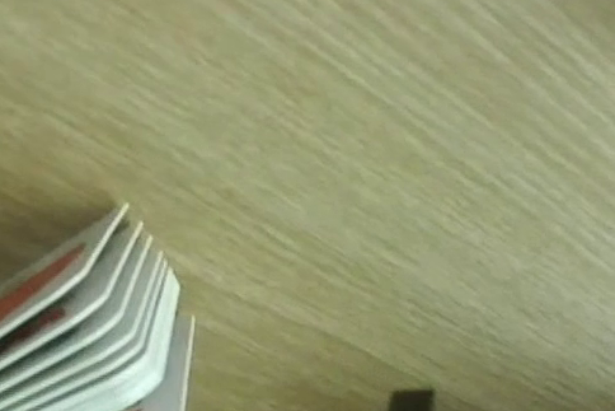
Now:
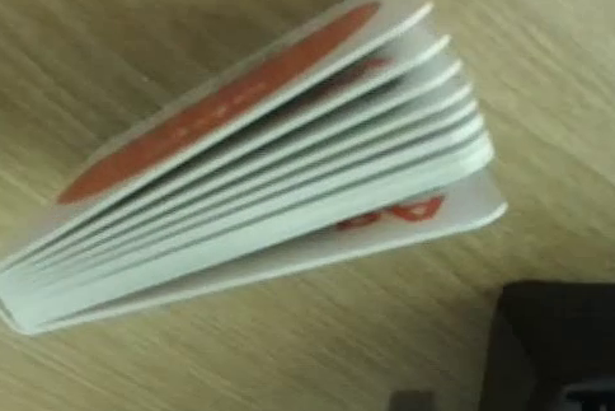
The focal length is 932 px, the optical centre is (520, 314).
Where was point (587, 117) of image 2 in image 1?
[333, 297]
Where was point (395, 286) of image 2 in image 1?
out of view
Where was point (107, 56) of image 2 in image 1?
out of view
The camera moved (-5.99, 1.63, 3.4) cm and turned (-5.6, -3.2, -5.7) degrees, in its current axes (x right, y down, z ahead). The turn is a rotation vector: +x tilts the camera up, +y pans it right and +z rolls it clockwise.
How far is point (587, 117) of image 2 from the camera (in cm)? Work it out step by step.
Match in image 1: (333, 297)
Lens distortion: small
Without the rotation = (333, 297) rotated by (5.6, 3.2, 5.7) degrees = (392, 190)
Shift in x = 392 - 587 = -195 px
Pixels from centre = 392 - 520 = -128 px
Depth = (focal length * move right - pixels from centre * move ahead) / shift = (932 * (-5.99) - (-128) * 3.4) / (-195) = (-5582.68 - (-435.2)) / (-195) = -5147.48 / (-195) = 26.4 cm
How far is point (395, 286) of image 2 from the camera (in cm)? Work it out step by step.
Match in image 1: out of view, so can't triangulate
Depth by eye: about 27.3 cm
